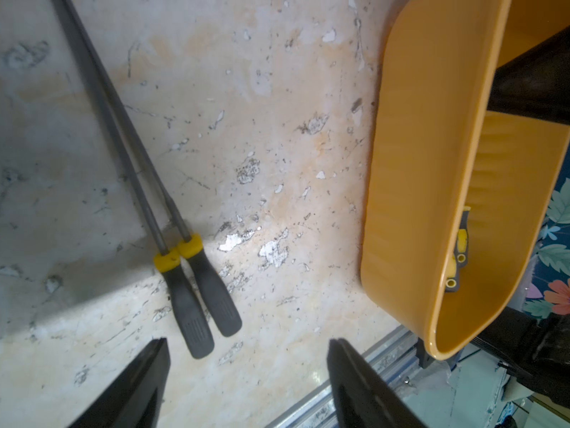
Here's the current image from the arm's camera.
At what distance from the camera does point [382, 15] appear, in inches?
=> ~6.6 in.
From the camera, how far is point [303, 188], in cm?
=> ~16.3 cm.
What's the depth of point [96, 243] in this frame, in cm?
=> ~9.8 cm.
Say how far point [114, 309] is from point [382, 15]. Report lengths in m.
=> ~0.229 m.
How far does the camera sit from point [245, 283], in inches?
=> ~6.0 in.
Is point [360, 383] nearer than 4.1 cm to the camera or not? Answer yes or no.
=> No.
